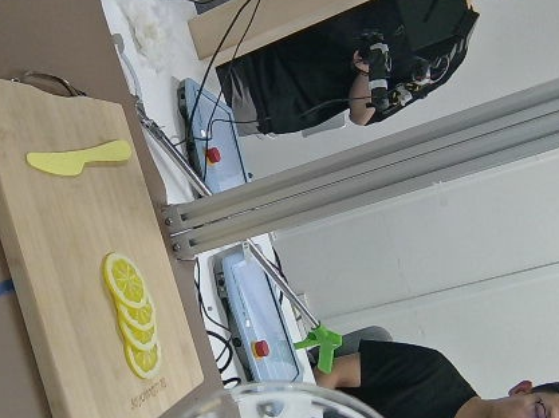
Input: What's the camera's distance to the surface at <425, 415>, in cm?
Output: I'd say 169.2 cm.
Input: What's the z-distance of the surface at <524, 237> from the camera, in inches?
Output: I'd estimate 97.4 in.
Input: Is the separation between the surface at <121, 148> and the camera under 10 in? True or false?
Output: False
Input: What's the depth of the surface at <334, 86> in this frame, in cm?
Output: Around 167.4 cm.
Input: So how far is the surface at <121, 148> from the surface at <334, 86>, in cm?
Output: Best guess: 109.9 cm.
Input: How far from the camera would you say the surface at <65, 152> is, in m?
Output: Its depth is about 0.559 m.
